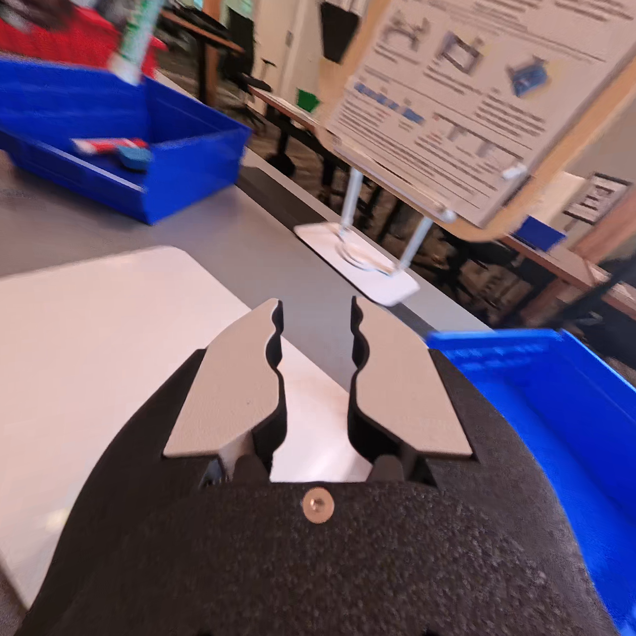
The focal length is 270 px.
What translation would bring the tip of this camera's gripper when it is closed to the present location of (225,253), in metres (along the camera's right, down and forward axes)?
(-0.131, -0.082, 0.232)

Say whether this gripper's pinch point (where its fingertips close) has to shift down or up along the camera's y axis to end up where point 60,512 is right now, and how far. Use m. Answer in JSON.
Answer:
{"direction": "down", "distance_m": 0.117}

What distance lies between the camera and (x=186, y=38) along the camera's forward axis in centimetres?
374.0

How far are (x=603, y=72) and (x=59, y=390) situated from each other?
574mm

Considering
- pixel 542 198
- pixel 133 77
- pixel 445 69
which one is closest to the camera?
pixel 133 77

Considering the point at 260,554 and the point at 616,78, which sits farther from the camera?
the point at 616,78

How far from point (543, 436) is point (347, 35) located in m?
2.18

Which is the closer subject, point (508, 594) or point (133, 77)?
point (508, 594)

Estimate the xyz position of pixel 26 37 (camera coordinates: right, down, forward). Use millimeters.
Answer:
(-570, -549, 522)

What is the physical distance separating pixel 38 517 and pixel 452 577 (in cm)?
21.4

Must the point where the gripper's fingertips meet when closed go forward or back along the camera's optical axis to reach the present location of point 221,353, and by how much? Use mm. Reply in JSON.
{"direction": "back", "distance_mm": 53}

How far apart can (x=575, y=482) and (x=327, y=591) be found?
0.43m

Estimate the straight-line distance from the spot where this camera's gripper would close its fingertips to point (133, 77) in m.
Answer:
0.31

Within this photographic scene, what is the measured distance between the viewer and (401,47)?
362mm

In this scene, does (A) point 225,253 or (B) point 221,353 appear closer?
(B) point 221,353

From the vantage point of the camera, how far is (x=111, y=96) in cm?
43.2

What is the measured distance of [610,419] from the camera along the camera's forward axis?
321 mm

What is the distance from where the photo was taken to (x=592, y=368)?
33.6 centimetres

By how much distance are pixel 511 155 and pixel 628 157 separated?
15.114 feet

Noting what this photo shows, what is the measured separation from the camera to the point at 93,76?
0.40m

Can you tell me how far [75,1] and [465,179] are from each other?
16.58 inches

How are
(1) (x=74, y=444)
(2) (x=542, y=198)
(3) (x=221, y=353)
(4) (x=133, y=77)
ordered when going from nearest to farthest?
(3) (x=221, y=353), (1) (x=74, y=444), (4) (x=133, y=77), (2) (x=542, y=198)

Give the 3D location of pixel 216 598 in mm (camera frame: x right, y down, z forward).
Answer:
(-15, 41, 39)

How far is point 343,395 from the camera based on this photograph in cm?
27.9

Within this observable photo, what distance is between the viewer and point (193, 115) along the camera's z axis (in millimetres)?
502

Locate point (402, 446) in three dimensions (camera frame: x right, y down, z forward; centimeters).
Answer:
(2.0, 3.1, 6.4)

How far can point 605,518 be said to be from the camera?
28.9 centimetres
